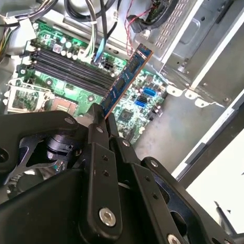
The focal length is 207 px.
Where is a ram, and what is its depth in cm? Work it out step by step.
Location: (126, 78)
Edge pixels: (103, 109), (146, 47)
Size in pixels = sqrt((146 - 103)^2 + (109 - 47)^2) = 75 px
Physical size: about 5.3 cm
Depth = focal length * physical size / size in pixels = 207 * 5.3 / 75 = 14.6 cm
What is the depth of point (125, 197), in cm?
8.4
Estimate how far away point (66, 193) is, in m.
0.073
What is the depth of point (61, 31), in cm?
30.2
